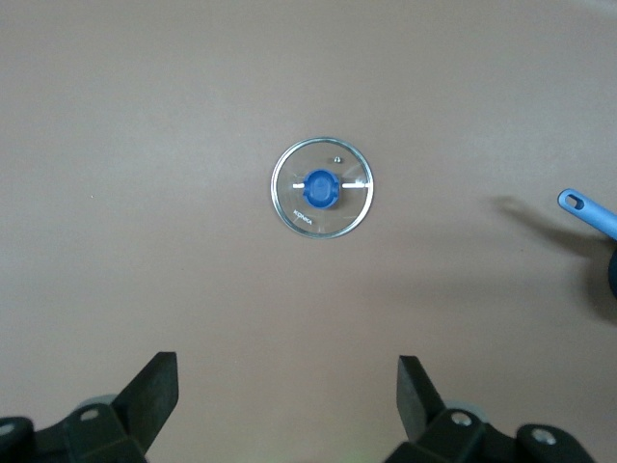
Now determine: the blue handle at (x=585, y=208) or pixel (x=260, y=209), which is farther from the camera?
pixel (x=260, y=209)

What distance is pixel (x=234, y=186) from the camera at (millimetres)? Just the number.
646

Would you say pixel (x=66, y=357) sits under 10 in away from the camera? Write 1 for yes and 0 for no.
0

